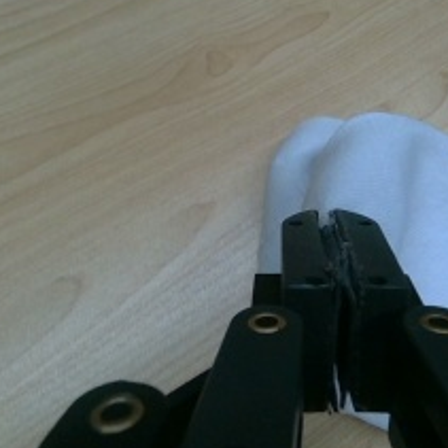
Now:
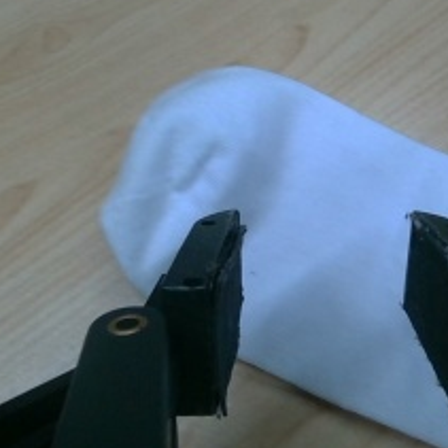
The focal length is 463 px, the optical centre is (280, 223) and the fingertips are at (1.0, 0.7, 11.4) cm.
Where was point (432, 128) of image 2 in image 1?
out of view
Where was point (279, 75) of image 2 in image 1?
[423, 122]
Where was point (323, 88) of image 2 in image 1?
out of view
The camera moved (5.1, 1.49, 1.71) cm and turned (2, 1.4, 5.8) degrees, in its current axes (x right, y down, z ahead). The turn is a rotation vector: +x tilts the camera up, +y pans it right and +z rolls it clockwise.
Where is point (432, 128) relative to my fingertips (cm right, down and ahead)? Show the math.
Same point in image 1: out of view, so can't triangulate
Estimated depth ≈ 15.9 cm
Right of the camera = (x - centre x) × depth / focal length = (432 - 280) × 15.9 / 463 = 5.2 cm
Down from the camera = (y - centre y) × depth / focal length = (128 - 223) × 15.9 / 463 = -3.3 cm
From the fingertips = (right, down, depth) - fingertips = (5.2, -3.3, 15.9) - (1.0, 0.7, 11.4) = (4.2, -4.0, 4.5) cm
Would the fingertips close on that exact spot? no
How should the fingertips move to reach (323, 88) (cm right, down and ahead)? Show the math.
Same point in image 1: out of view, so can't triangulate
Estimated depth ≈ 16.8 cm
Right of the camera = (x - centre x) × depth / focal length = (323 - 280) × 16.8 / 463 = 1.6 cm
Down from the camera = (y - centre y) × depth / focal length = (88 - 223) × 16.8 / 463 = -4.9 cm
From the fingertips = (right, down, depth) - fingertips = (1.6, -4.9, 16.8) - (1.0, 0.7, 11.4) = (0.6, -5.6, 5.4) cm
Would the fingertips close on that exact spot? no
